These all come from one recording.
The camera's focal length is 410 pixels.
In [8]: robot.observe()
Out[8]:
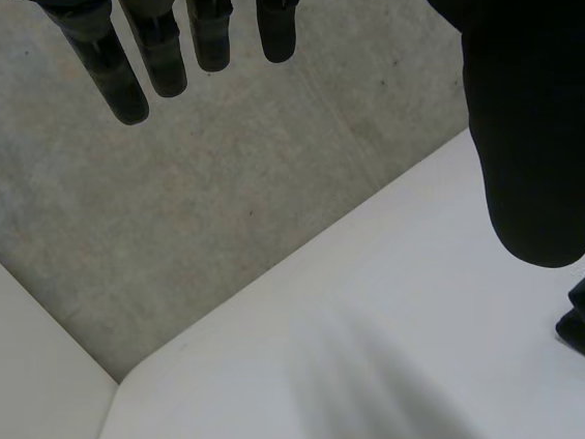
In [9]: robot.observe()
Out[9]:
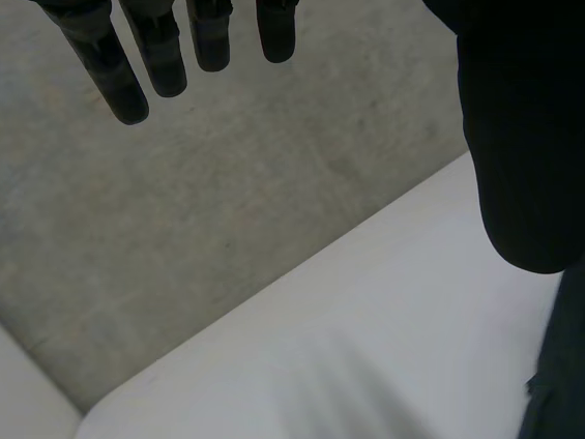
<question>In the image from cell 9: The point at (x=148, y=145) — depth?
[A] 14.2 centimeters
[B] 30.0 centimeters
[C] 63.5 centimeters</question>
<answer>[C] 63.5 centimeters</answer>
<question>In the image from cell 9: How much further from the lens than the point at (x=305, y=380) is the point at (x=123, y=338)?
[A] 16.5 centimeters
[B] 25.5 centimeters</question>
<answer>[B] 25.5 centimeters</answer>
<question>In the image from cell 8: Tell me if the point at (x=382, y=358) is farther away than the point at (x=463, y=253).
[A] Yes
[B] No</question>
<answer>[B] No</answer>
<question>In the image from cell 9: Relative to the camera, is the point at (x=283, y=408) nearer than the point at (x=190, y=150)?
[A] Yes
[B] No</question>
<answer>[A] Yes</answer>
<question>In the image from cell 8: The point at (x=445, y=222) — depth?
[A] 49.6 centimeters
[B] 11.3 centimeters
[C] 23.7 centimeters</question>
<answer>[A] 49.6 centimeters</answer>
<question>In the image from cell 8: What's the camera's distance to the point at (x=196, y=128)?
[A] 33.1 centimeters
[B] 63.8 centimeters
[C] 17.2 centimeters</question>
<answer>[B] 63.8 centimeters</answer>
